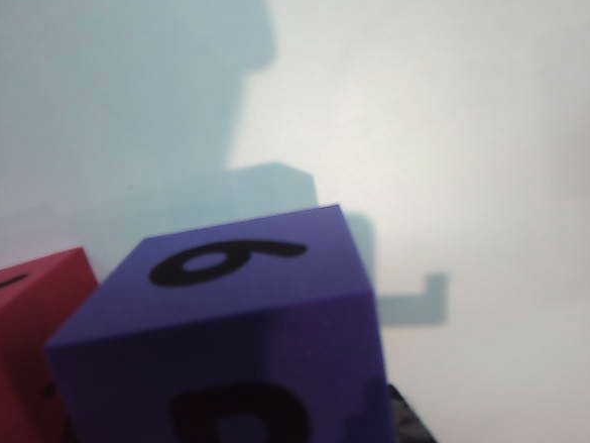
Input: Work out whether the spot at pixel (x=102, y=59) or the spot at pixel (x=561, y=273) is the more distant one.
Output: Probably the spot at pixel (x=561, y=273).
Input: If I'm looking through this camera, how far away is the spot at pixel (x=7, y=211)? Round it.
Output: It's about 14cm away.
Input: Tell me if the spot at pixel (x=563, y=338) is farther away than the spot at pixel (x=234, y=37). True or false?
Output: true
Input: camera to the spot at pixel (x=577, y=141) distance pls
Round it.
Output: The camera is 14cm from the spot at pixel (x=577, y=141).
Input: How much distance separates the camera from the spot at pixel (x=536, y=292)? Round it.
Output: 15cm, roughly.
